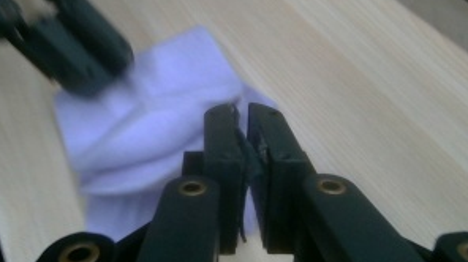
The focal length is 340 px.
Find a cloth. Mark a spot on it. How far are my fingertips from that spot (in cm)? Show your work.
Where the fingertips would meet: pixel (235, 135), depth ≈ 11.2 cm
Cloth: pixel (160, 90), depth ≈ 17.2 cm
Ahead = object depth - fingertip depth = 17.2 - 11.2 = 6.0 cm
Right of the fingertips ≈ -3.2 cm
Down from the fingertips ≈ -1.8 cm
Straight-line distance = √(ahead² + right² + down²) = √(6.0² + (-3.2)² + (-1.8)²) = 7.0 cm
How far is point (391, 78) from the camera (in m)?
0.18
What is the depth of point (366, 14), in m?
0.20
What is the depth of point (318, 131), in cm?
16.7
